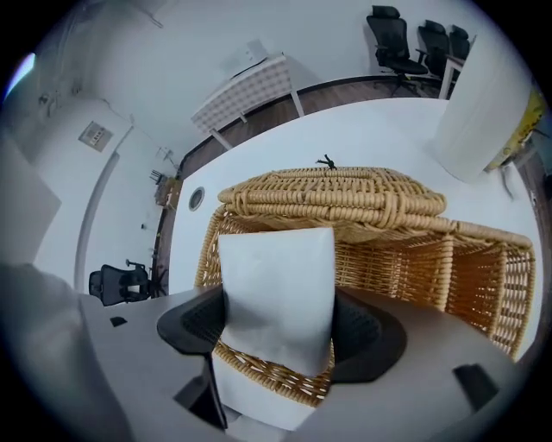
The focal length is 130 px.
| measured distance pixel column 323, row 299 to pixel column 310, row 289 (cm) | 1 |
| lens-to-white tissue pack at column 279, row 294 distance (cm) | 7 |
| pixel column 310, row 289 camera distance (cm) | 6 |
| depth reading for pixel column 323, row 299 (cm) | 6 |
